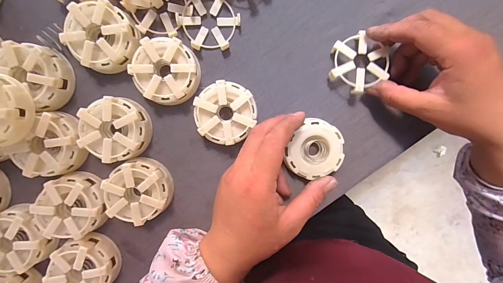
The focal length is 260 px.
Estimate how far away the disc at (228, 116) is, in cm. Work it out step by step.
Opposite edges: (223, 80), (224, 145)
Physical span ≈ 6.8 cm
Apparent span = √((224 - 223)² + (145 - 80)²) = 65 px
Distance from the camera = focal length · physical span / apparent span = 260 · 6.8 / 65 = 27.2 cm
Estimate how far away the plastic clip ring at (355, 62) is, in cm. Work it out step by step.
Opposite edges: (359, 30), (359, 94)
Physical span ≈ 6.7 cm
Apparent span = 94 - 30 = 64 px
Distance from the camera = focal length · physical span / apparent span = 260 · 6.7 / 64 = 27.2 cm
